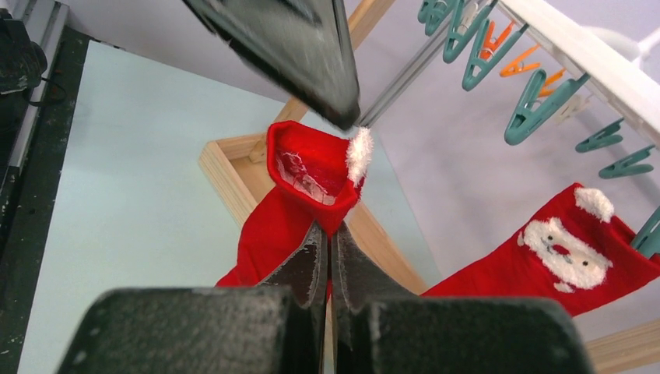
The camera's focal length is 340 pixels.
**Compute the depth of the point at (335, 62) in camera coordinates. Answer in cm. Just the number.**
13.0

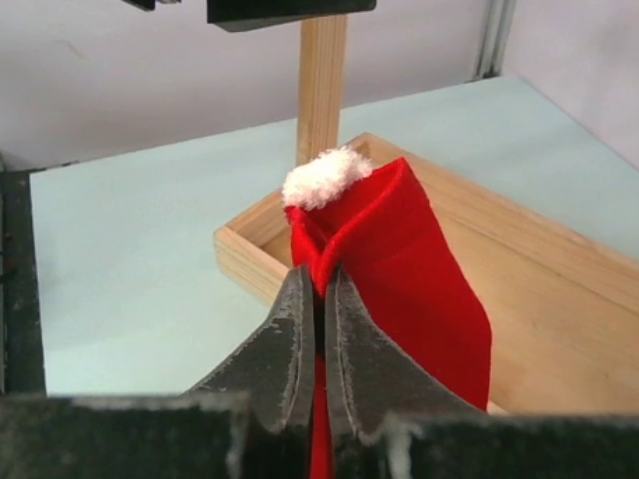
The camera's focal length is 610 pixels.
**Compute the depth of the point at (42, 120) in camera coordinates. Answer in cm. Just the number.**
76.3

